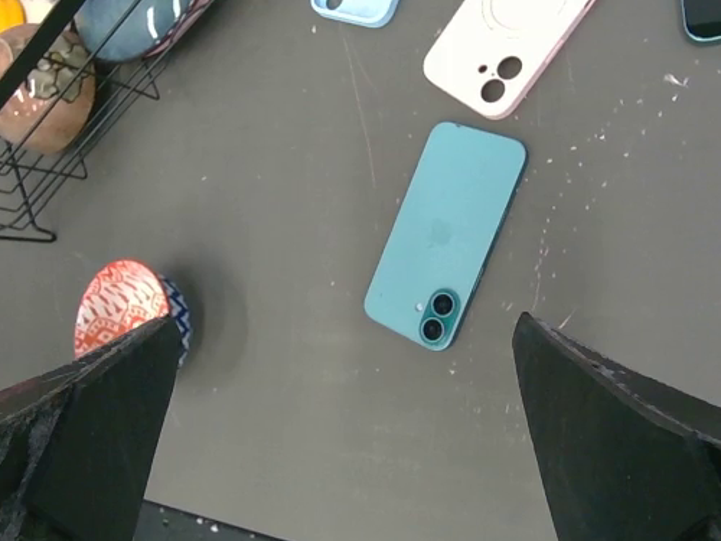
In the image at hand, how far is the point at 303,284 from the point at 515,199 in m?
0.17

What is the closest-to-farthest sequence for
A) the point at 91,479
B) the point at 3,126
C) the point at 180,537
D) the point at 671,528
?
the point at 671,528
the point at 91,479
the point at 180,537
the point at 3,126

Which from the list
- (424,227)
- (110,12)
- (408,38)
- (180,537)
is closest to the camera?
(424,227)

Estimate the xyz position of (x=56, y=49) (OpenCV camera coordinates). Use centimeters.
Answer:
(-29.0, -21.1, 52.9)

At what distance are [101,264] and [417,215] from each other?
1.136 feet

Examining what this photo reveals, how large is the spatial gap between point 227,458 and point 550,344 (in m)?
0.39

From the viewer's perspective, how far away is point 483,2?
0.38 m

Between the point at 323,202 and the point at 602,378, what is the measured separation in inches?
13.74

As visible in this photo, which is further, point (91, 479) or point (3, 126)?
point (3, 126)

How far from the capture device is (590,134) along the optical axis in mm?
343

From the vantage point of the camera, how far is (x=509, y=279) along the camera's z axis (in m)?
0.36

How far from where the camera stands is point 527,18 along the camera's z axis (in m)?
0.36

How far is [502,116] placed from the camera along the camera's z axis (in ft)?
1.21

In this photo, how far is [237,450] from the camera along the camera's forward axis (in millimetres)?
454

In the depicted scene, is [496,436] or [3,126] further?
[3,126]

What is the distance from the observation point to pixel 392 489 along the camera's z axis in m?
0.39

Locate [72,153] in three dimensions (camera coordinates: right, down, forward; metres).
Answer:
(-0.312, -0.126, 0.604)

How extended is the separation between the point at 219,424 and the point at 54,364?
0.24 meters

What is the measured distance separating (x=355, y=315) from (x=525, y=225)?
13.6 centimetres

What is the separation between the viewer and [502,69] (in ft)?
1.20

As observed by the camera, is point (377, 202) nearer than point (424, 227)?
No

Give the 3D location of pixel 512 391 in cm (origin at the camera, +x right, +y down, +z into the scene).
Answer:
(9.4, 7.5, 35.2)

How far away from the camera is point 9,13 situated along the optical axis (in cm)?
59.4
